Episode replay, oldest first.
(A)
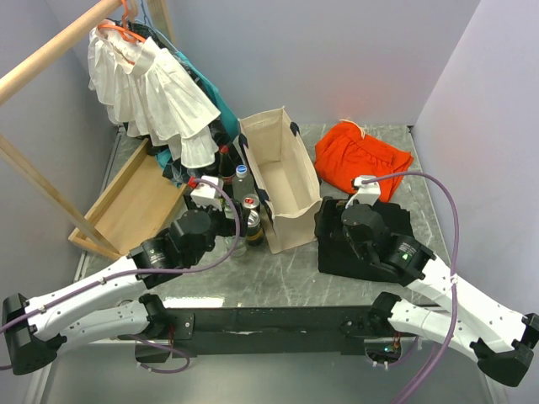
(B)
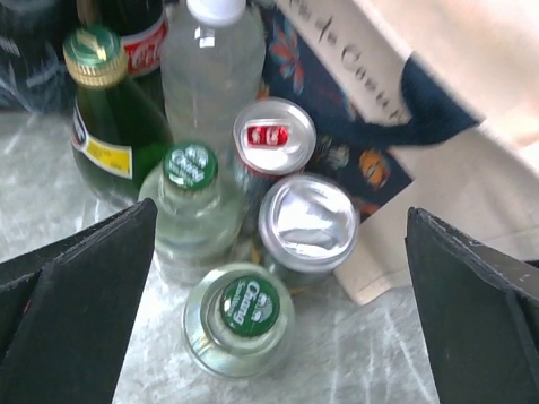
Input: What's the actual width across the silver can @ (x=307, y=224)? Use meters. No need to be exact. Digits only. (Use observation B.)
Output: 0.05
